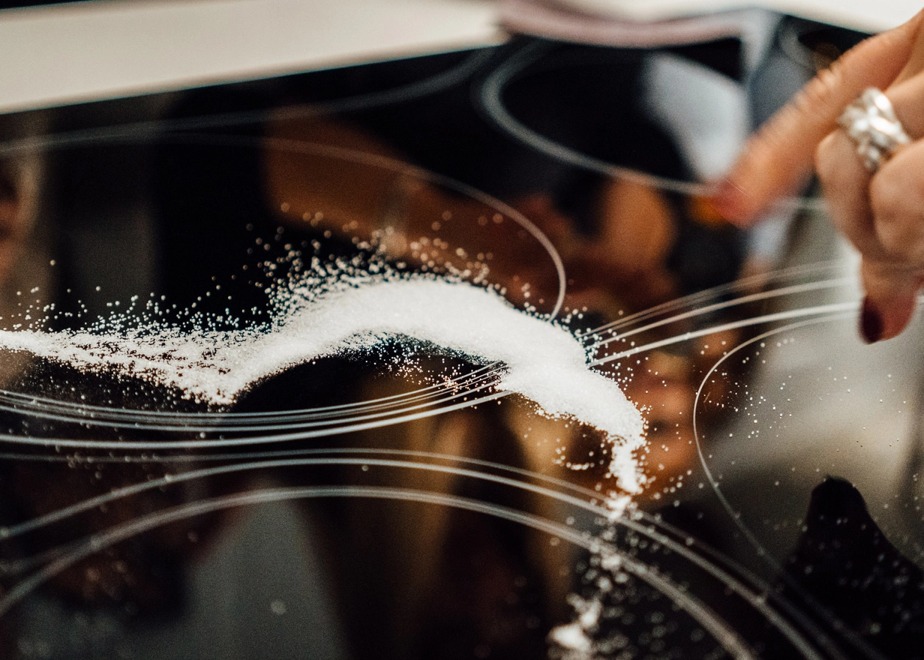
**Question:** At what distance from the camera does the silver ring at column 873, row 128 appear? (Unit: centimeters)
**Answer:** Approximately 30.5 centimetres

**Question:** Can you tell how far the point at column 274, row 500 is from the camera? (Unit: centimeters)
**Answer:** Approximately 27.4 centimetres

**Question:** depth from camera for the point at column 695, row 385
(Unit: centimeters)
**Answer:** Approximately 31.5 centimetres

**Question:** which is deeper the point at column 180, row 167 or the point at column 922, row 400
**Answer:** The point at column 180, row 167

**Question:** How far is the silver ring at column 873, row 128 away from the point at column 922, row 400? (Unit: centimeters)
**Answer:** Approximately 7.3 centimetres

**Question:** distance from the point at column 180, row 167 to the point at column 274, row 500? (Unit: centimeters)
**Answer:** Approximately 17.9 centimetres

